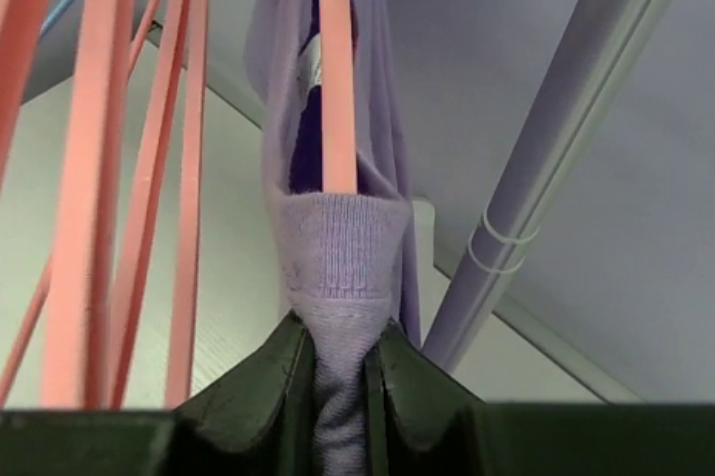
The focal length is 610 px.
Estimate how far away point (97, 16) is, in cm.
13.4
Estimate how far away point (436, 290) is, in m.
0.518
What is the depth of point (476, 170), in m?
0.477
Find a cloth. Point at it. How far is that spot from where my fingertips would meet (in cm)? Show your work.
Where the fingertips would meet: pixel (338, 312), depth ~ 14.9 cm
Cloth: pixel (345, 245), depth ~ 11.4 cm
Forward = object depth - fingertip depth = 11.4 - 14.9 = -3.5 cm
Right of the fingertips ~ 0.1 cm
Down from the fingertips ~ -1.7 cm
Straight-line distance = sqrt(forward**2 + right**2 + down**2) = sqrt((-3.5)**2 + 0.1**2 + (-1.7)**2) = 3.9 cm
